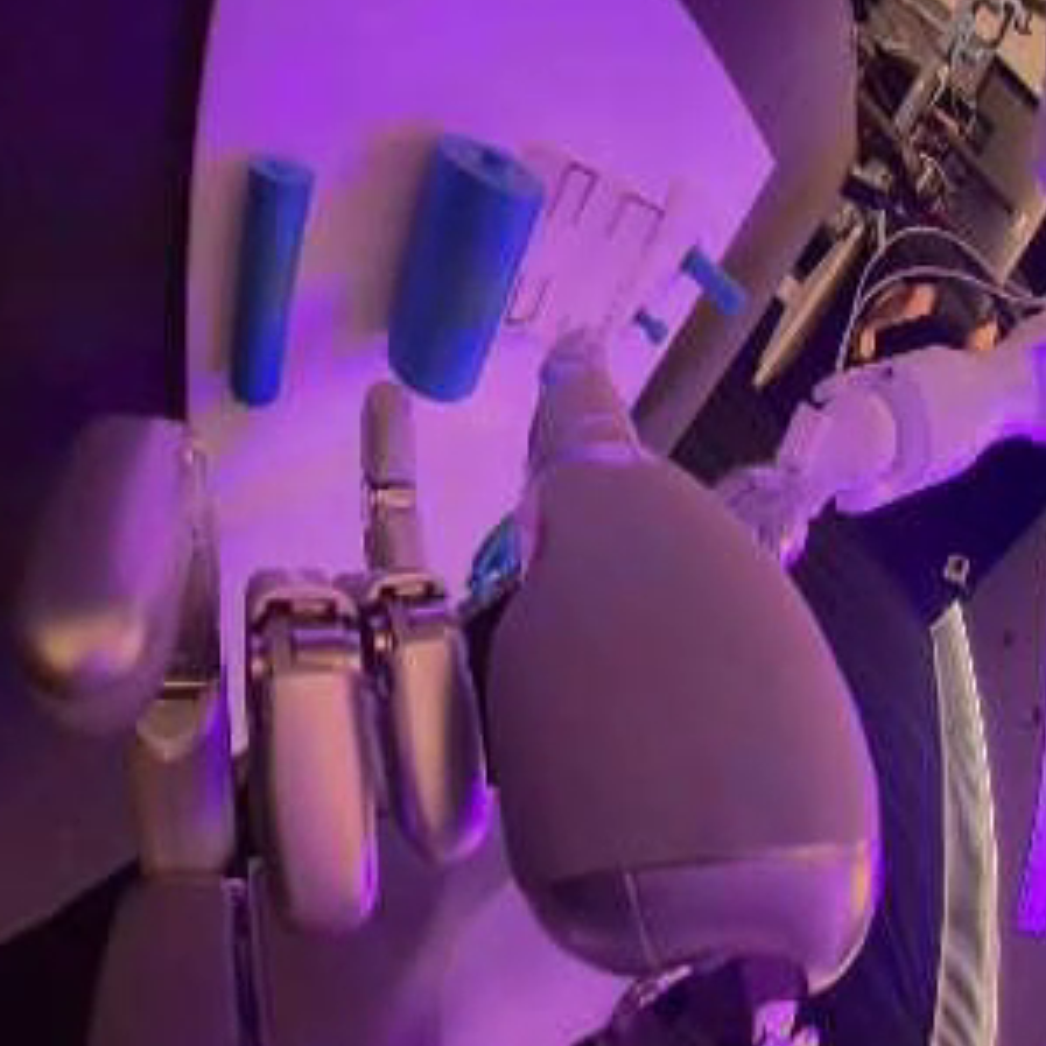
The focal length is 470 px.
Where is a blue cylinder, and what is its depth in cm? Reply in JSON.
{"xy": [474, 218], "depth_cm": 11.1}
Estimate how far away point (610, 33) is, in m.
0.125
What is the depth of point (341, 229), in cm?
11.5
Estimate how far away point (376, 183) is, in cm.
11.4
